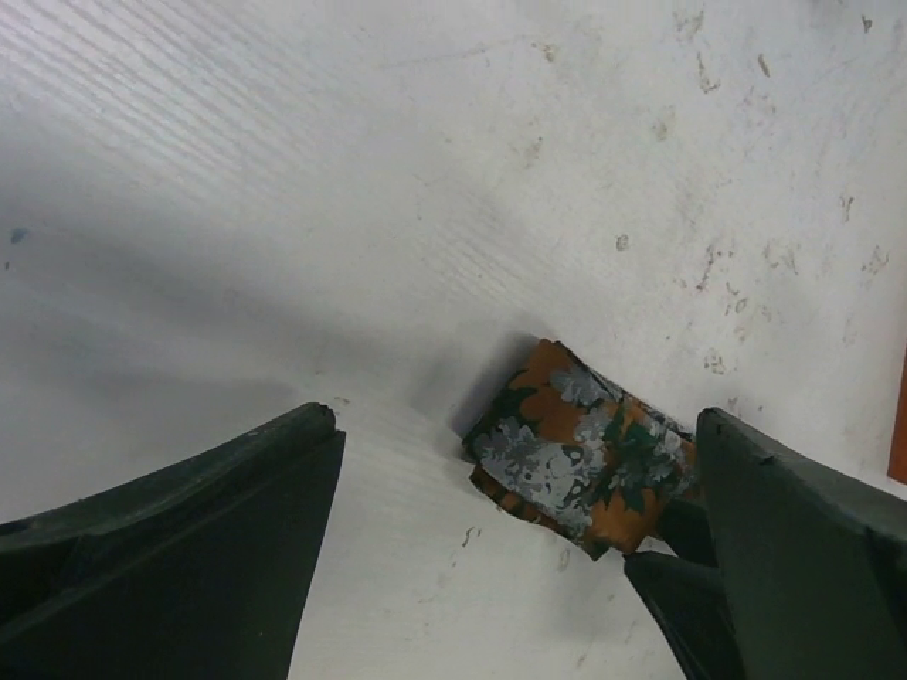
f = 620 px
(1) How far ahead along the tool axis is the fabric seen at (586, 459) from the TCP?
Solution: 0.020 m
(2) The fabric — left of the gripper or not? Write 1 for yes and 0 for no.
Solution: 0
